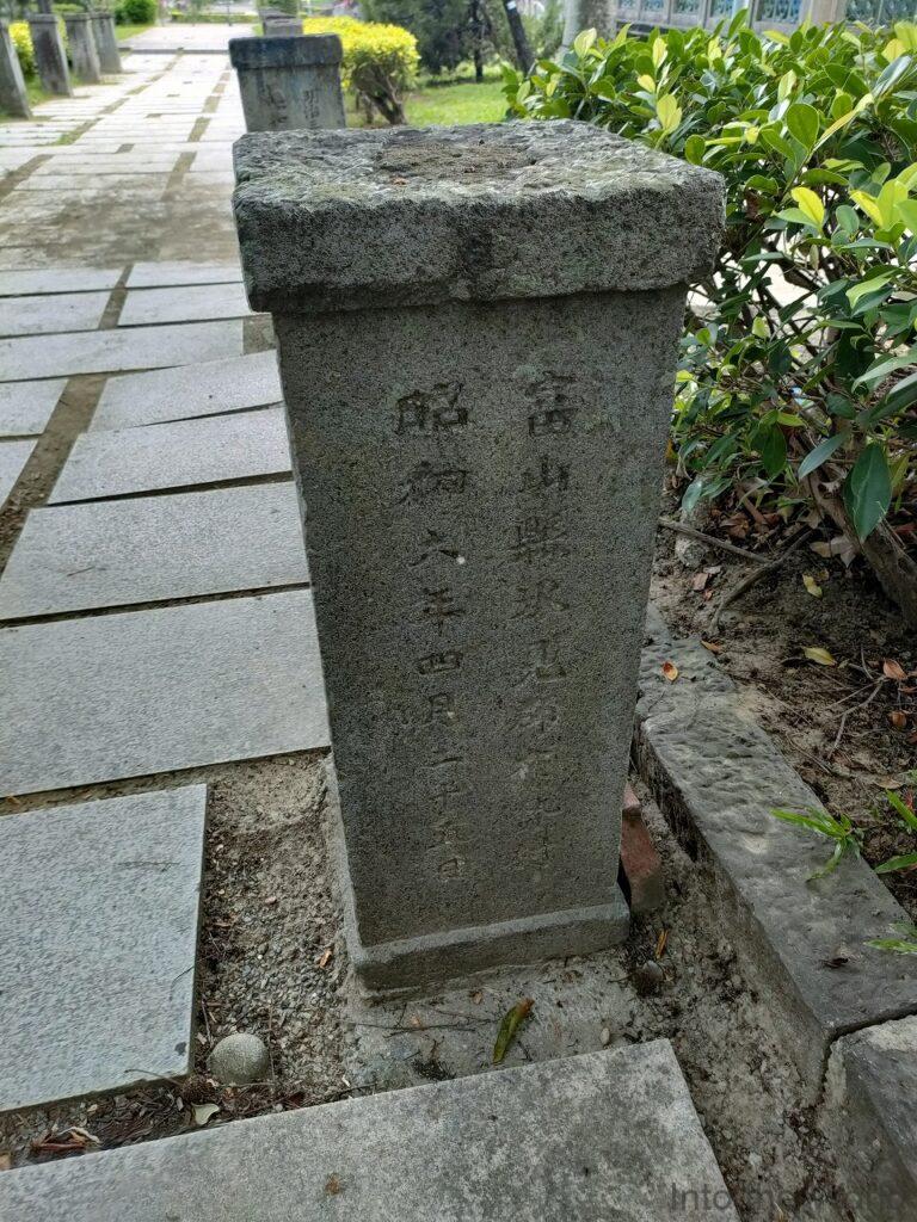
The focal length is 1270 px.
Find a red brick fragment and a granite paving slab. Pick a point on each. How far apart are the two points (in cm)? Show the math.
Red brick fragment: pixel (640, 858), depth ≈ 122.9 cm
Granite paving slab: pixel (173, 455), depth ≈ 217.7 cm
Difference in the image plane ≈ 83.4 cm
Depth difference = 217.7 - 122.9 = 94.8 cm
Total distance = √(difference in the image plane² + depth difference²) = √(83.4² + 94.8²) = 126.3 cm
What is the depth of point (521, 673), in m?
1.044
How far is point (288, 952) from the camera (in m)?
1.238
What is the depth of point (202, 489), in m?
2.064
